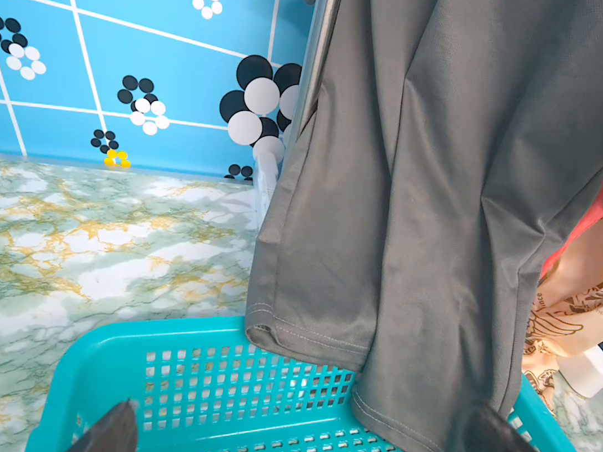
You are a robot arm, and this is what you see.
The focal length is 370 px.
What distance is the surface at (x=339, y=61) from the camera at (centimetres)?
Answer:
approximately 34.1 cm
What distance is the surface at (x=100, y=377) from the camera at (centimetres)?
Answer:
approximately 25.6 cm
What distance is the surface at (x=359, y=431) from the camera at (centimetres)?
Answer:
approximately 36.5 cm
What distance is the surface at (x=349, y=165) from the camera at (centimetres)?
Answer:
approximately 36.8 cm
